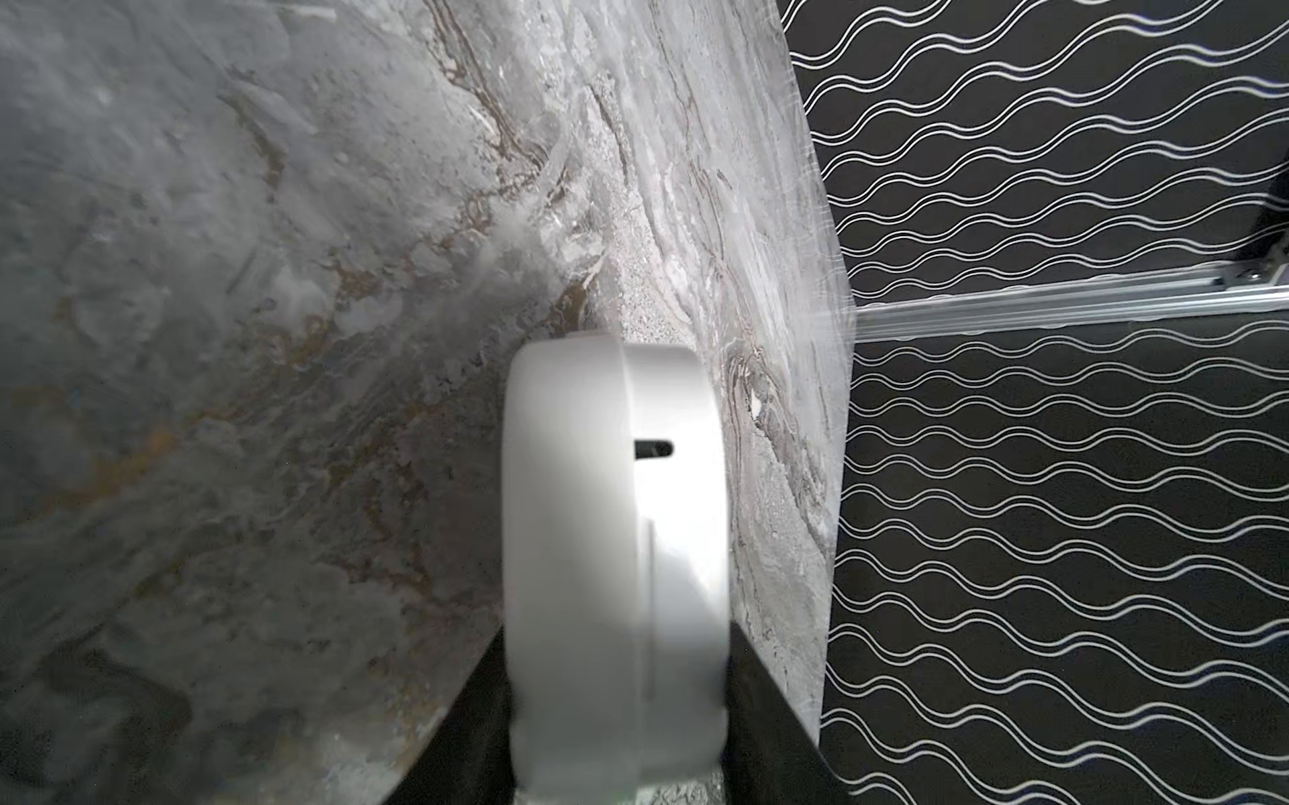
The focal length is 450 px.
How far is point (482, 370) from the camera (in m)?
0.143
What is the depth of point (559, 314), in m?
0.171
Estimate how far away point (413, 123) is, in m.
0.127
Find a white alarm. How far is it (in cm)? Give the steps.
Position in the image: (613, 545)
Endpoints: (502, 569), (728, 566)
Size in pixels = √((728 − 502)² + (569 − 566)²) = 226 px
True size ≈ 3.8 cm
Distance from the camera = focal length × true size ÷ size in pixels = 450 × 3.8 ÷ 226 = 7.6 cm
